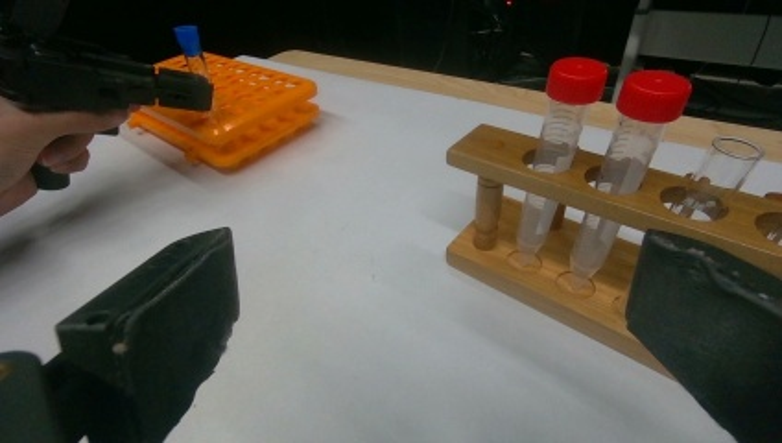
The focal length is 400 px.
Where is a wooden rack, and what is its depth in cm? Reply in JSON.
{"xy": [493, 152], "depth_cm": 19.8}
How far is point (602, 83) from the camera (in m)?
0.15
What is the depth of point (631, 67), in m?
1.45
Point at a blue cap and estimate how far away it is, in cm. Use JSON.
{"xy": [185, 32], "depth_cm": 30.0}
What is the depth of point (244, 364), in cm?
21.9
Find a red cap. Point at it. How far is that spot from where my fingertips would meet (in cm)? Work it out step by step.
Where the fingertips would meet: at (421, 244), depth ≈ 11.2 cm
Red cap: at (655, 91), depth ≈ 13.4 cm
Ahead = object depth - fingertip depth = 13.4 - 11.2 = 2.2 cm
Right of the fingertips ≈ 8.1 cm
Down from the fingertips ≈ -5.0 cm
Straight-line distance = √(ahead² + right² + down²) = √(2.2² + 8.1² + (-5.0)²) = 9.8 cm
